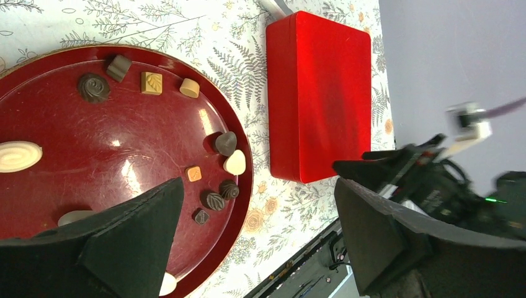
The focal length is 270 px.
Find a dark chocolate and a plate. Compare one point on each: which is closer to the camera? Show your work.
Dark chocolate: at (92, 86), depth ≈ 25.9 cm
Plate: at (123, 143), depth ≈ 29.5 cm
Comparison: 25.9 < 29.5
Closer: dark chocolate
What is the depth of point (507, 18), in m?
0.534
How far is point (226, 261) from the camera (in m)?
0.397
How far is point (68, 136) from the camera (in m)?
0.264
